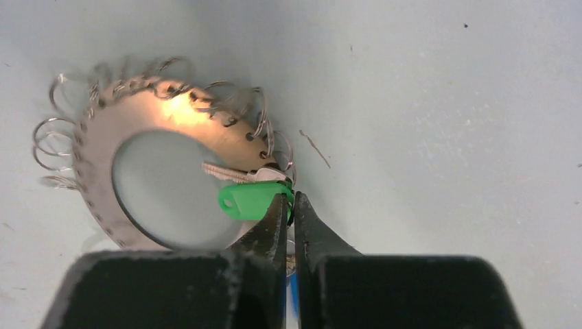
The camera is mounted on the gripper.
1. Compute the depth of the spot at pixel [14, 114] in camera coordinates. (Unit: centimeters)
17.4 cm from the camera.
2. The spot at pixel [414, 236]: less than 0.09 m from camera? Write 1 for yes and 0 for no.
0
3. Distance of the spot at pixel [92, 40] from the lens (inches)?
It's roughly 5.9 in from the lens.
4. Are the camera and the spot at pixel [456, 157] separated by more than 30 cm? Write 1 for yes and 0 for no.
0
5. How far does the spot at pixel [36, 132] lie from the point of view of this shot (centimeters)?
The camera is 17.7 cm from the spot at pixel [36, 132].
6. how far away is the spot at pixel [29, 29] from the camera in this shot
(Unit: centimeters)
Approximately 15.2 cm.
